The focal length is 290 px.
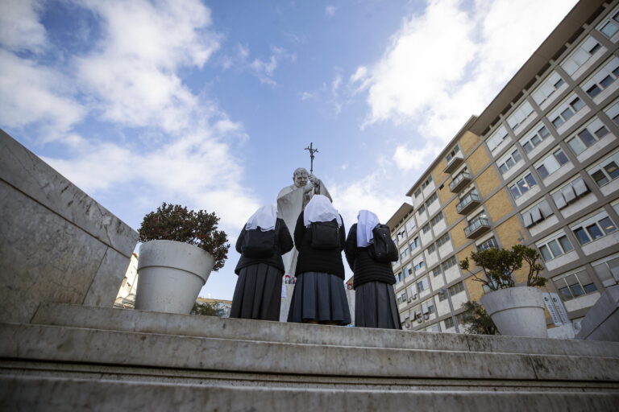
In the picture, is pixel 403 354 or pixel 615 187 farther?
pixel 615 187

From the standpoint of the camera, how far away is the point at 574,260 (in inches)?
681

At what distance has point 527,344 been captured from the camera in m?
2.10

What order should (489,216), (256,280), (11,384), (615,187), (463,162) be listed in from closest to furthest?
(11,384) → (256,280) → (615,187) → (489,216) → (463,162)

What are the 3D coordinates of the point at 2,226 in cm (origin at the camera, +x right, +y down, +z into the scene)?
(-162, 11, 153)

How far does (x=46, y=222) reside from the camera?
1766mm

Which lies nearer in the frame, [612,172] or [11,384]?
[11,384]

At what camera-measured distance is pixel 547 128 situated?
20484mm

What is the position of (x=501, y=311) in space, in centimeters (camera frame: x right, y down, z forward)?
(241, 132, 365)

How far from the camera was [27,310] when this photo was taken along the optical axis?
1590 millimetres

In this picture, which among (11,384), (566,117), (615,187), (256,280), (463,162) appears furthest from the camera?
(463,162)

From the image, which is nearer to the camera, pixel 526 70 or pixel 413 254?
pixel 526 70

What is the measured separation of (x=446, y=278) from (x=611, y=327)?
27866mm

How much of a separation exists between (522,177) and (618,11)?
1062cm

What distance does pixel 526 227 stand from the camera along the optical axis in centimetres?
2061

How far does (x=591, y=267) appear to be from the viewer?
16.3 meters

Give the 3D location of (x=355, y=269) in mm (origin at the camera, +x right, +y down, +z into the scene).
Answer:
(565, 781, 3555)

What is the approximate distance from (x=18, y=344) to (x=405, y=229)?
3884 centimetres

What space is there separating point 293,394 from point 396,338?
0.87m

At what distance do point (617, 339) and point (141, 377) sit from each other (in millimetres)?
3943

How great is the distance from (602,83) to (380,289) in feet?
77.3

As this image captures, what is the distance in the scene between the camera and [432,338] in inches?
76.2

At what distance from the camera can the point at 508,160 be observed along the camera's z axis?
23.5 metres
